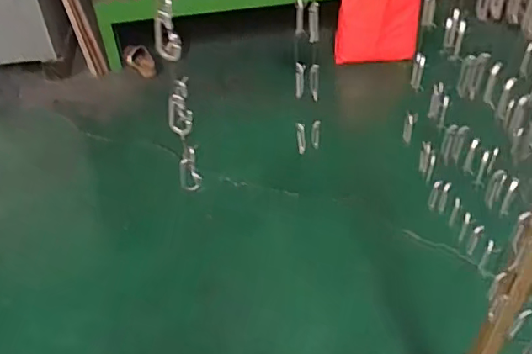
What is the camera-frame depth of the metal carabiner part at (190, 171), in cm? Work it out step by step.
Opposite edges: (187, 146), (194, 191)
Real span parallel to the image plane: about 4.0 cm
Span in the image = sqrt((194 - 187)^2 + (191 - 146)^2) = 46 px
Focal length: about 550 px
Distance from the camera = focal length * real span / span in the image = 550 * 4.0 / 46 = 47.8 cm
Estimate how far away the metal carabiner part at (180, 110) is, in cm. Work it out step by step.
Opposite edges: (182, 77), (184, 137)
Real span parallel to the image plane: about 4.7 cm
Span in the image = sqrt((184 - 182)^2 + (137 - 77)^2) = 60 px
Distance from the camera = focal length * real span / span in the image = 550 * 4.7 / 60 = 43.1 cm
